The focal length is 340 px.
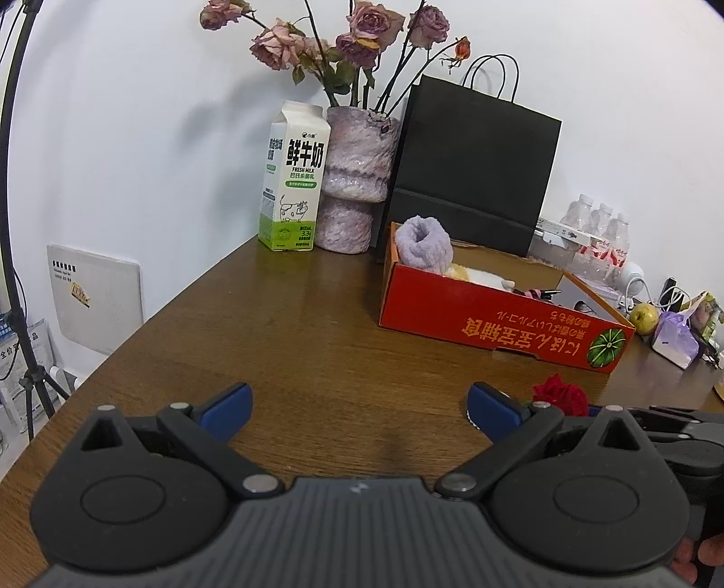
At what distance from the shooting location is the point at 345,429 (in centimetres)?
21.2

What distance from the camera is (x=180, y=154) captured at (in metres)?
0.605

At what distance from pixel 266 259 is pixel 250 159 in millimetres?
279

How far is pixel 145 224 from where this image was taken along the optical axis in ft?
2.200

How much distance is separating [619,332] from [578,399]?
0.196 meters

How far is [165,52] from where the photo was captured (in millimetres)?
502

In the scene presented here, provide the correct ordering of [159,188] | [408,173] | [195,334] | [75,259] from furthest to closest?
[75,259] → [159,188] → [408,173] → [195,334]

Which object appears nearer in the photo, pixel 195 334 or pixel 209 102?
pixel 195 334

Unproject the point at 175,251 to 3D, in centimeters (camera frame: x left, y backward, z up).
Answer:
(42.8, -69.5, 11.7)

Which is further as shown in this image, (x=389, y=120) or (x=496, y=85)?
(x=496, y=85)

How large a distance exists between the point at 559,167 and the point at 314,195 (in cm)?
50.5

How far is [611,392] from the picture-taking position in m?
0.309

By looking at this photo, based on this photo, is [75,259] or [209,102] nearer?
[209,102]

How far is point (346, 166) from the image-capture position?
0.487 metres

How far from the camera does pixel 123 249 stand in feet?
2.291

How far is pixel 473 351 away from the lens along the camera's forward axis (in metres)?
0.341

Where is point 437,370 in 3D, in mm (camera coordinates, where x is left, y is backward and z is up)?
(-70, -298, -63)

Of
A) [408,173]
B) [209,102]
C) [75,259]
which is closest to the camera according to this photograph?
[408,173]

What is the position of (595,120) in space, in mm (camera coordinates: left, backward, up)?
(-509, -518, 391)

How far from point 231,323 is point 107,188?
0.683 m

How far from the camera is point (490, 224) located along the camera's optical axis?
522 millimetres

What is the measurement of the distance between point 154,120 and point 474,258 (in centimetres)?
73.1

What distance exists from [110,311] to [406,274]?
34.11 inches
